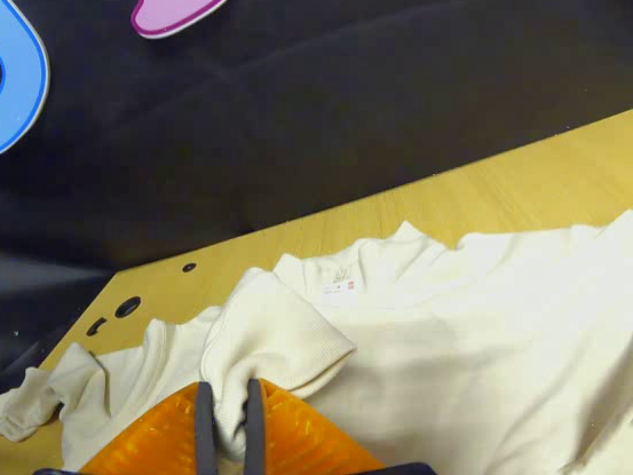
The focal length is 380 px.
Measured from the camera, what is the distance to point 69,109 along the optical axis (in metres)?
0.349

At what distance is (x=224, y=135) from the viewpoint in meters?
0.411

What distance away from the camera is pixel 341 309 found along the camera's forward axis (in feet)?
1.121

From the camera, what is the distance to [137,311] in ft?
1.636

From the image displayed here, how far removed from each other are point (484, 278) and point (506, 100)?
10.31 inches

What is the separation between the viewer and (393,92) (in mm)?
381

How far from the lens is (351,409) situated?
0.772 feet

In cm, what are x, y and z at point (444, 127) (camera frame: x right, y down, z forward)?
(16.6, -14.7, 41.9)

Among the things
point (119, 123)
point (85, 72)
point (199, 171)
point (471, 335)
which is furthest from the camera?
point (199, 171)

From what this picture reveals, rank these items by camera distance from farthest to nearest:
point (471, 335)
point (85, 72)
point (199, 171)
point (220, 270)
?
point (220, 270) > point (199, 171) > point (85, 72) > point (471, 335)

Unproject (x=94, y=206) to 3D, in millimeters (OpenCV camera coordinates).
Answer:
(-331, -52, 479)

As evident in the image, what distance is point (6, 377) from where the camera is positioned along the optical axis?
586 millimetres

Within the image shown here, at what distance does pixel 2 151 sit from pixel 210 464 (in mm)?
552

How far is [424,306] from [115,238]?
0.495 meters

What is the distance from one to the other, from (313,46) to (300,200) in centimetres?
23.8

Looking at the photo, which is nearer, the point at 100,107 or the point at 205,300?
the point at 100,107

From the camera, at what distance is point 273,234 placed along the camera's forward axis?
21.31 inches

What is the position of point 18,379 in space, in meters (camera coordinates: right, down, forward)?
(-0.676, 0.413, 0.605)

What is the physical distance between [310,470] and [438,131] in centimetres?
43.4

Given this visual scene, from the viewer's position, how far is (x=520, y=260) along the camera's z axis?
290 mm

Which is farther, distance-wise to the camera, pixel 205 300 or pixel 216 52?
pixel 205 300

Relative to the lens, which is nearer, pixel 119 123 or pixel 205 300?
pixel 119 123

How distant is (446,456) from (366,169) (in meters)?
0.379
